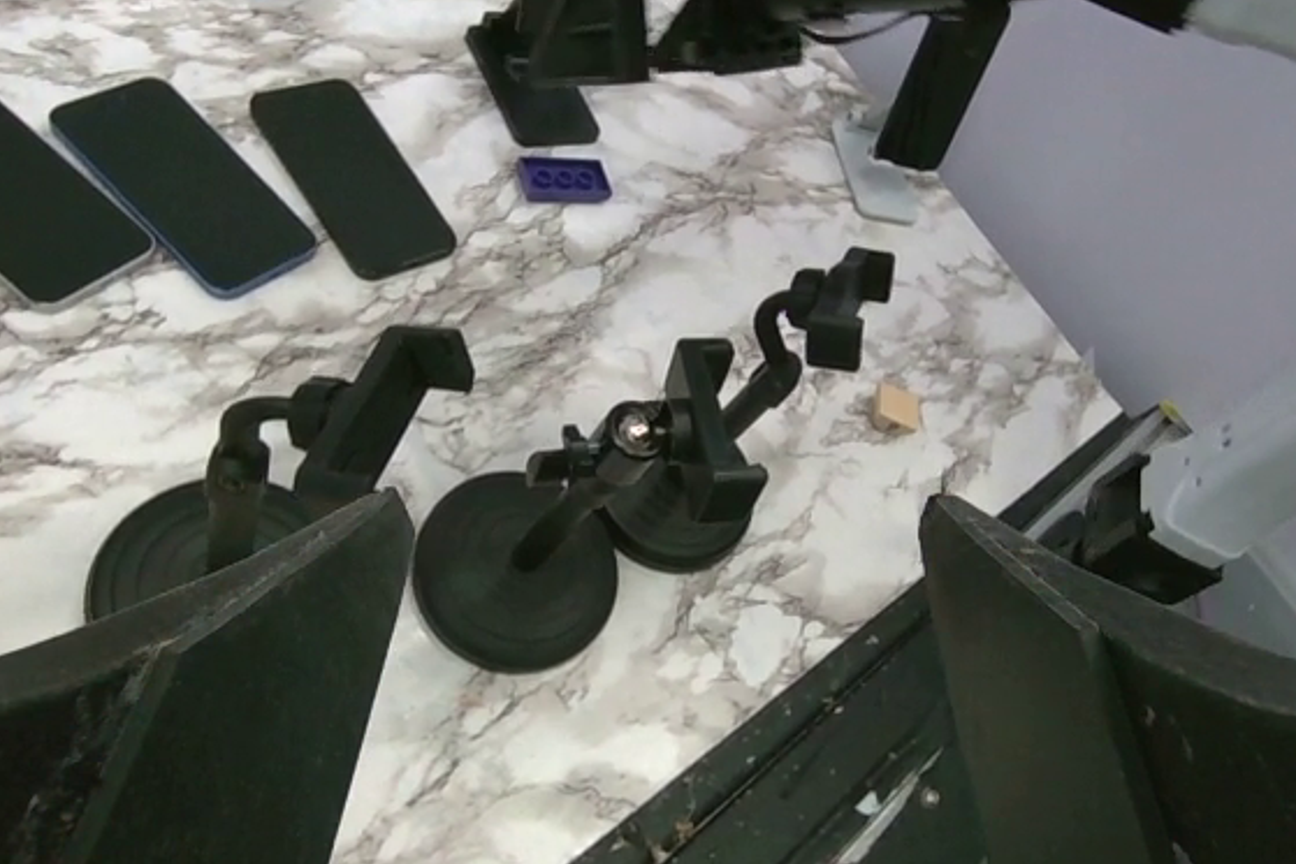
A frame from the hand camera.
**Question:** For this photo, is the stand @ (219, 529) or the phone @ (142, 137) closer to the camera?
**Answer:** The stand.

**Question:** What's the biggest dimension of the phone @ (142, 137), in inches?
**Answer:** 5.9 inches.

